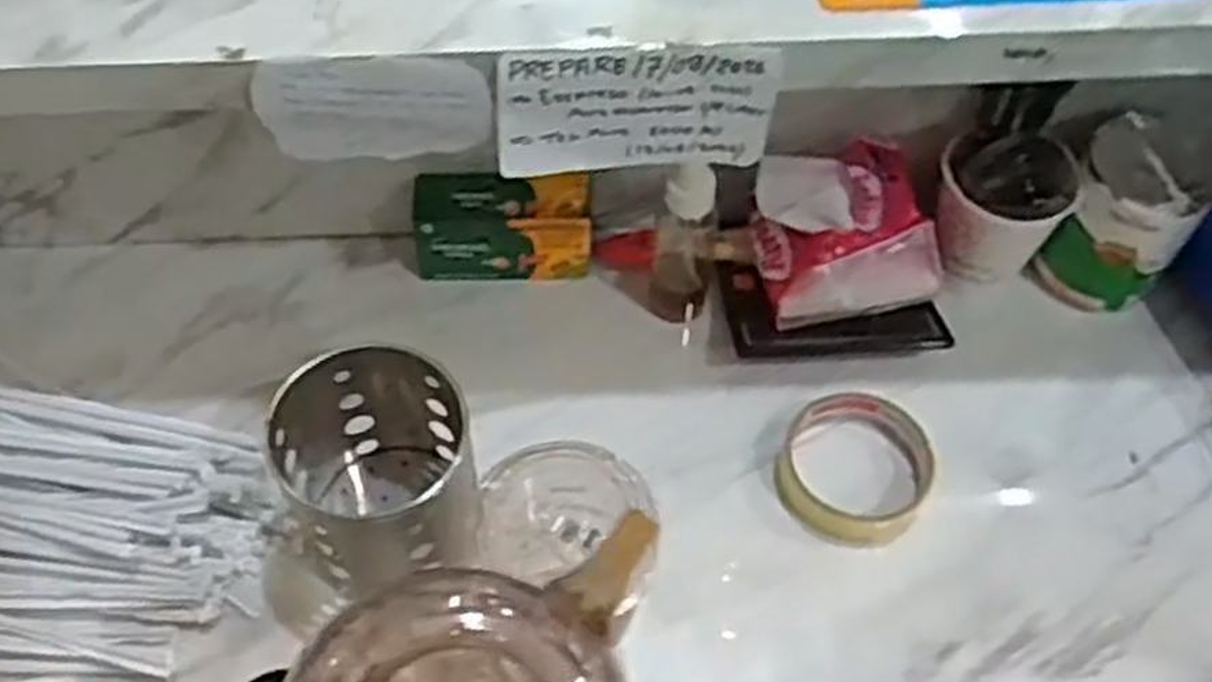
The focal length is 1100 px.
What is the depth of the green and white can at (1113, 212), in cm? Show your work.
Endpoints: (1175, 123), (1086, 309)
Actual size ≈ 12.5 cm
Apparent size = sqrt((1175 - 1086)^2 + (309 - 123)^2) = 206 px
Distance from the camera = focal length * actual size / apparent size = 1100 * 12.5 / 206 = 66.7 cm
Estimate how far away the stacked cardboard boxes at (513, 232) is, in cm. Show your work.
Endpoints: (412, 227), (593, 227)
Actual size ≈ 11.8 cm
Apparent size = 593 - 412 = 181 px
Distance from the camera = focal length * actual size / apparent size = 1100 * 11.8 / 181 = 71.7 cm
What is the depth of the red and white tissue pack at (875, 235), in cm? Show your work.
Endpoints: (754, 260), (934, 224)
Actual size ≈ 11.2 cm
Apparent size = sqrt((934 - 754)^2 + (260 - 224)^2) = 184 px
Distance from the camera = focal length * actual size / apparent size = 1100 * 11.2 / 184 = 67.0 cm
